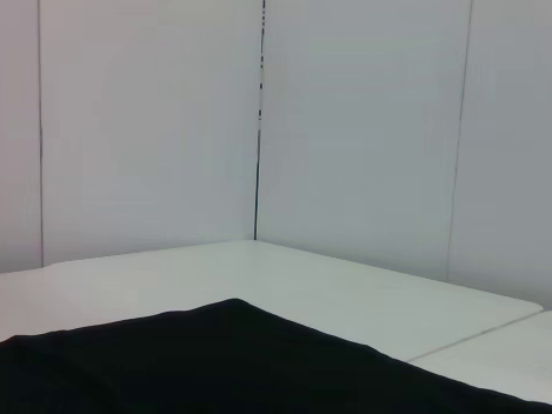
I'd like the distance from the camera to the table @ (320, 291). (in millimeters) 973
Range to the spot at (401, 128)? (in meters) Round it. 1.12
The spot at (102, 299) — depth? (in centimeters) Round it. 89
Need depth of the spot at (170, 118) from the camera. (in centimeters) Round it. 119
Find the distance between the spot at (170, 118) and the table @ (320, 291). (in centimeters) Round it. 41
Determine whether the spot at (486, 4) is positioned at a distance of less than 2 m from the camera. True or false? True
